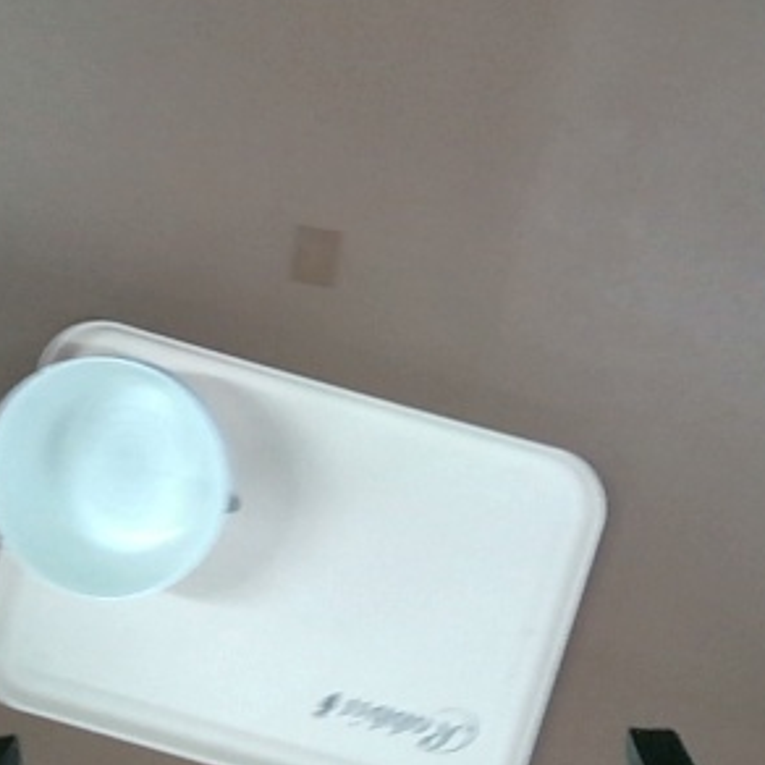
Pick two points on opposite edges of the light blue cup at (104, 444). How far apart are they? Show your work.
Actual span ~ 12.0 cm
Opposite edges: (104, 357), (104, 596)
Span in the image = 596 - 357 = 239 px
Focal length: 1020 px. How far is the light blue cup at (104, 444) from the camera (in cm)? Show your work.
Distance from the camera = focal length * actual span / span in the image = 1020 * 12.0 / 239 = 51.2 cm
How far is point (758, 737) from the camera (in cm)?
56.0
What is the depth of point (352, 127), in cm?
53.0
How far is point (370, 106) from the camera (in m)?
0.529
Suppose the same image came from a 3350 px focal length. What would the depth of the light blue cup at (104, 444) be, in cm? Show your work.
Distance from the camera = focal length * actual span / span in the image = 3350 * 12.0 / 239 = 168.2 cm
